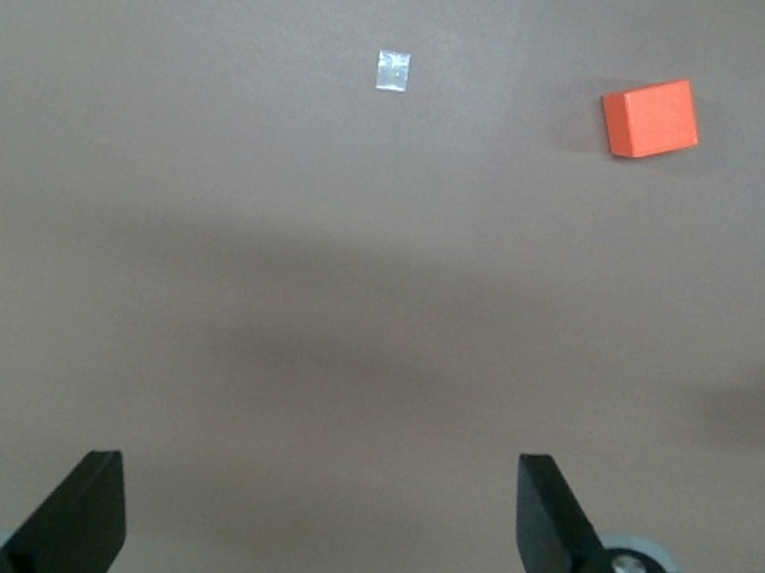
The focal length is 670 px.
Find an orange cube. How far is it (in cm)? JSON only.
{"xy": [653, 121], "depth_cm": 49.1}
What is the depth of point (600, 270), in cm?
55.4
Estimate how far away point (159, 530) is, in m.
0.58
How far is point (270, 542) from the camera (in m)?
0.59
